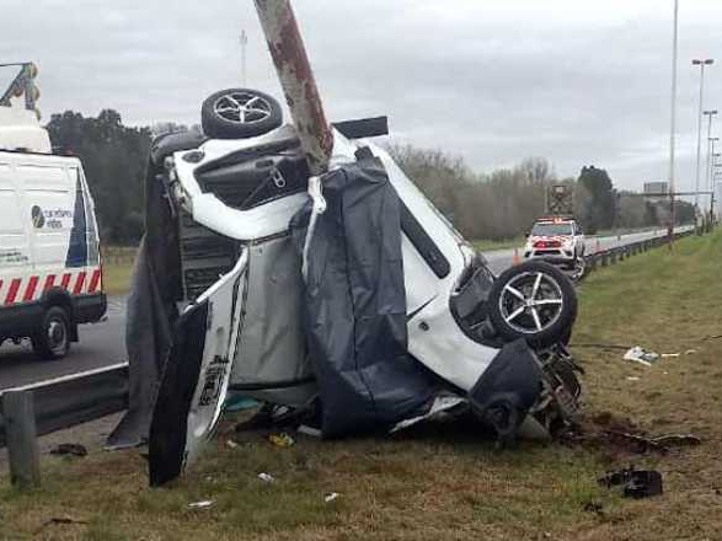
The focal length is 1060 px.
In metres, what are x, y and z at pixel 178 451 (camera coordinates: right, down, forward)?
(-0.93, 0.92, 5.39)

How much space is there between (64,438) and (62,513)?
2.24m

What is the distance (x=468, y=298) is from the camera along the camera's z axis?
6.79 metres

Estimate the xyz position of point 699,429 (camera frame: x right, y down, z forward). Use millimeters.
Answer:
(2285, 1076, 7172)

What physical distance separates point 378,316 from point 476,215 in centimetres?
6330

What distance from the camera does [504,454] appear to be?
6274 mm

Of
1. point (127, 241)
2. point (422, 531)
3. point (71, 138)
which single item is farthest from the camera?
point (71, 138)

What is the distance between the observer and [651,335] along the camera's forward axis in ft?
44.4

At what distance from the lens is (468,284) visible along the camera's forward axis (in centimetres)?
688

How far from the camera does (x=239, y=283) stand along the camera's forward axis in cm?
575

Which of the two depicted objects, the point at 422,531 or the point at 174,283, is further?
the point at 174,283

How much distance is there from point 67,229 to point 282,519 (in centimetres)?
843

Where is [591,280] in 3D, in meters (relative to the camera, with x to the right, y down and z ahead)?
(5.67, 0.26, 26.17)

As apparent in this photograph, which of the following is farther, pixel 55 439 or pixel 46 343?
pixel 46 343

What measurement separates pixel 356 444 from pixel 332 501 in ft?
3.85

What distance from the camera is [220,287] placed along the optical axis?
5.50 meters

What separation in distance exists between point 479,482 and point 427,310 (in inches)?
46.9

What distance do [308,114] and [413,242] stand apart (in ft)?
3.40

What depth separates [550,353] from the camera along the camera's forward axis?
676 centimetres

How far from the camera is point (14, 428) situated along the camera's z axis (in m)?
5.39

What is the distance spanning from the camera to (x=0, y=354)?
1329cm

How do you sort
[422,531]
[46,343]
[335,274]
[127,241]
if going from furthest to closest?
[127,241]
[46,343]
[335,274]
[422,531]

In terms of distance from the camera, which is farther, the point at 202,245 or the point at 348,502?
the point at 202,245
